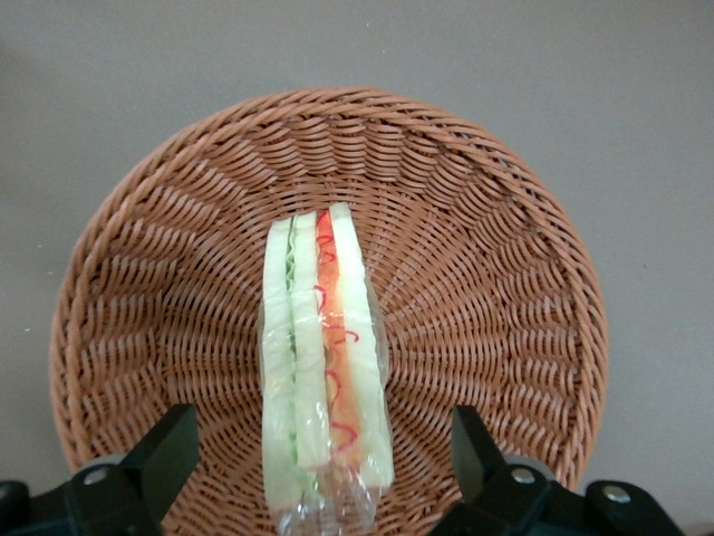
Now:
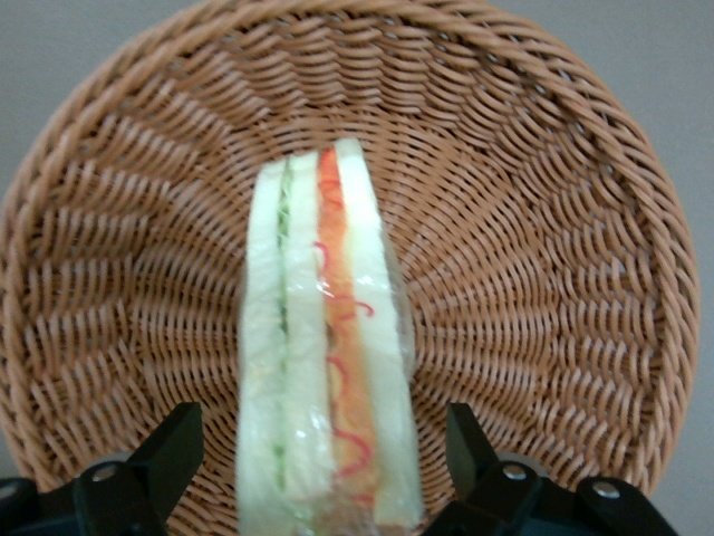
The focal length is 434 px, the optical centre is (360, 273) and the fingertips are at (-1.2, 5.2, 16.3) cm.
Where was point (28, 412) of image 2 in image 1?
[80, 418]
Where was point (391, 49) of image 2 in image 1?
[373, 139]
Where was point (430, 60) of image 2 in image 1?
[402, 147]
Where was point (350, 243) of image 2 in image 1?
[342, 287]
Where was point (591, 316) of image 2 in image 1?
[532, 342]
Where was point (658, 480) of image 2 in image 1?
[582, 471]
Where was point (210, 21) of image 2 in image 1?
[239, 121]
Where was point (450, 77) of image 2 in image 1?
[418, 159]
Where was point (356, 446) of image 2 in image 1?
[347, 432]
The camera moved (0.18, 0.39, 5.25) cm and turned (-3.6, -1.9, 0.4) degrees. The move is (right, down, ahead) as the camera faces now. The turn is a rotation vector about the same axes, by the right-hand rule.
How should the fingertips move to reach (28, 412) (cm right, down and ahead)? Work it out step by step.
Same point in image 1: (80, 418)
Lens distortion: small
With the camera's turn undone = (80, 418) rotated by (3.6, 1.9, -0.4) degrees = (106, 388)
Shift in x = 106 − 28 = 78 px
Pixels from centre = 106 − 360 = -254 px
Depth = (focal length × move right − pixels from centre × move ahead) / shift = (434 × 0.18 − (-254) × 5.25) / 78 = (78.12 − (-1333.5)) / 78 = 1411.62 / 78 = 18.1 cm
Right of the camera = (x − centre x) × depth / focal length = (28 − 360) × 18.1 / 434 = -13.8 cm
Down from the camera = (y − centre y) × depth / focal length = (412 − 273) × 18.1 / 434 = 5.8 cm
From the fingertips = (right, down, depth) − fingertips = (-13.8, 5.8, 18.1) − (-1.2, 5.2, 16.3) = (-12.6, 0.6, 1.8) cm
If I closed now, would that point be between the fingertips? no
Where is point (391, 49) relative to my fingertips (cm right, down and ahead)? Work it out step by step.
Same point in image 1: (373, 139)
Lens distortion: small
With the camera's turn undone = (373, 139) rotated by (3.6, 1.9, -0.4) degrees = (387, 108)
Shift in y = 108 − 49 = 59 px
Pixels from centre = 108 − 273 = -165 px
Depth = (focal length × move down − pixels from centre × move ahead) / shift = (434 × 0.39 − (-165) × 5.25) / 59 = (169.26 − (-866.25)) / 59 = 1035.51 / 59 = 17.6 cm
Right of the camera = (x − centre x) × depth / focal length = (391 − 360) × 17.6 / 434 = 1.3 cm
Down from the camera = (y − centre y) × depth / focal length = (49 − 273) × 17.6 / 434 = -9.1 cm
From the fingertips = (right, down, depth) − fingertips = (1.3, -9.1, 17.6) − (-1.2, 5.2, 16.3) = (2.5, -14.3, 1.3) cm
If I closed now, would that point be between the fingertips? no
